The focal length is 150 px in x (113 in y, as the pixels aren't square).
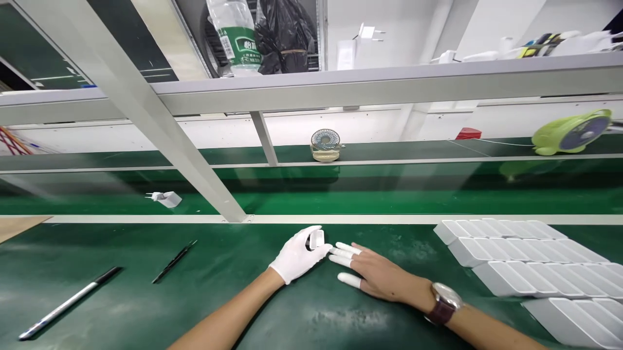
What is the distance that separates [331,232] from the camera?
430 mm

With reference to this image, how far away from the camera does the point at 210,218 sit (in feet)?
1.677

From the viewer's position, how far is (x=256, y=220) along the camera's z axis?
49.8cm

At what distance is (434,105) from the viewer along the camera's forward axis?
161.5cm

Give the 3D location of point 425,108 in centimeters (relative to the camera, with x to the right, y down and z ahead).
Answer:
(121.8, -98.5, 167.0)

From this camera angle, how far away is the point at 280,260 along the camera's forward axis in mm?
314

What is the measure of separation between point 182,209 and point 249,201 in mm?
338

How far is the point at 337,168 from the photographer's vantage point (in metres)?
0.970

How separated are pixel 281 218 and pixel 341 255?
0.236 meters

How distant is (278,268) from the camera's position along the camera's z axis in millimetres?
301

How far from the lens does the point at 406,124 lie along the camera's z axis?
216.0 cm

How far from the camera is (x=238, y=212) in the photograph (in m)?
0.477

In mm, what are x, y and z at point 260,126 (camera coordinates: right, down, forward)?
(-236, -291, 665)

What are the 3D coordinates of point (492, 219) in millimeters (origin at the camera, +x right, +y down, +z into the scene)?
(463, 149, 394)
